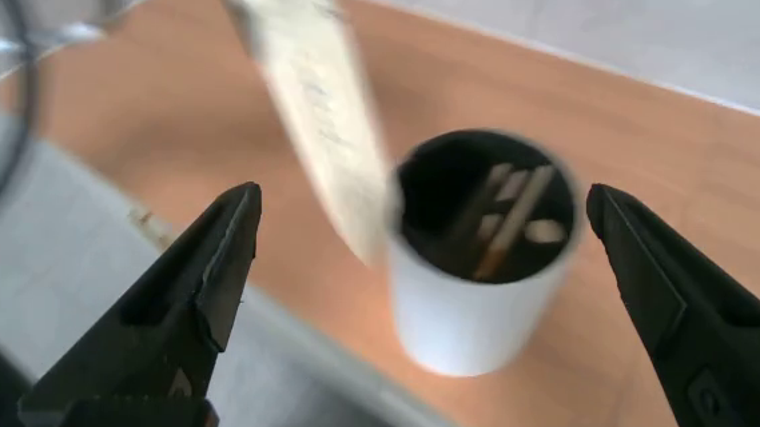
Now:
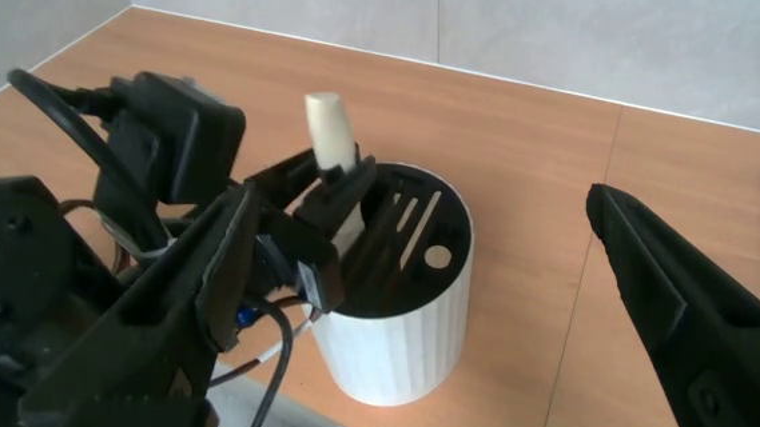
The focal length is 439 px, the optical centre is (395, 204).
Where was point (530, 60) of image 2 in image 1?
[630, 47]
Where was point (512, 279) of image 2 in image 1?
[589, 270]
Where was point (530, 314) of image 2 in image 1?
[606, 308]
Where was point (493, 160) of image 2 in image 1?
[578, 147]
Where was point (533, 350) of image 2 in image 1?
[606, 344]
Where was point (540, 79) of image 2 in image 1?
[636, 69]
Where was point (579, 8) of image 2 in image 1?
out of view
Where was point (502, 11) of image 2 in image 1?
out of view
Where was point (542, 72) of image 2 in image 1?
[641, 62]
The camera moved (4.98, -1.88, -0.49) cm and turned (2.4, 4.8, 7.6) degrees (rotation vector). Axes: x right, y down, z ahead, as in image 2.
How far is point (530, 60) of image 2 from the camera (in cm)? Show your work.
Same point in image 1: (630, 47)
Lens distortion: small
Corrected for the turn = (630, 47) rotated by (-2.4, -4.8, -7.6) degrees = (562, 47)
Disparity in x = 562 - 530 = 32 px
Pixels from centre = 562 - 395 = 167 px
Depth = (focal length · move right - pixels from centre · move ahead) / disparity = (439 · 4.98 - 167 · (-0.49)) / 32 = (2186.22 - (-81.83)) / 32 = 2268.05 / 32 = 70.9 cm
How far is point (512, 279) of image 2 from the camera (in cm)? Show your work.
Same point in image 1: (589, 270)
Lens distortion: small
Corrected for the turn = (589, 270) rotated by (-2.4, -4.8, -7.6) degrees = (556, 263)
Disparity in x = 556 - 512 = 44 px
Pixels from centre = 556 - 395 = 161 px
Depth = (focal length · move right - pixels from centre · move ahead) / disparity = (439 · 4.98 - 161 · (-0.49)) / 44 = (2186.22 - (-78.89)) / 44 = 2265.11 / 44 = 51.5 cm
